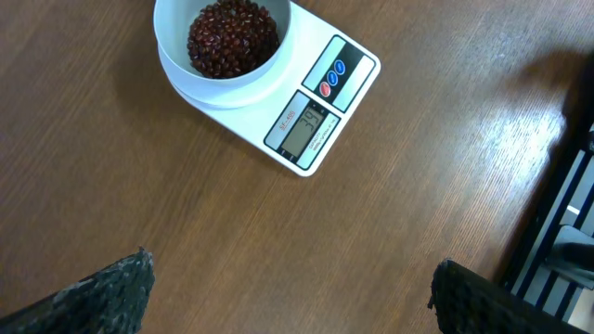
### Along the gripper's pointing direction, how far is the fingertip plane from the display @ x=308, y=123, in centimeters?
23.3

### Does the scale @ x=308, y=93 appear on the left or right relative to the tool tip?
right

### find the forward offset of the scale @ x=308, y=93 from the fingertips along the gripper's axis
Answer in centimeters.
24.8

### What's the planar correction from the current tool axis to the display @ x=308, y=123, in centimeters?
right: 1.2, down: 2.6

